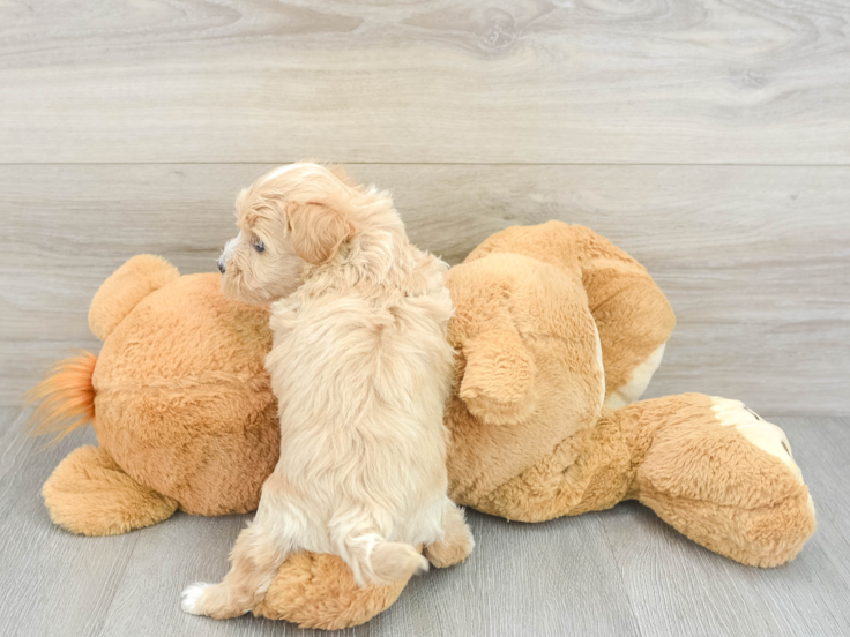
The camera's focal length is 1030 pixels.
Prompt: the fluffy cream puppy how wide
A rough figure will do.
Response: ~0.10 m

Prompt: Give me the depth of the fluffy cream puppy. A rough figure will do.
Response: ~0.59 m

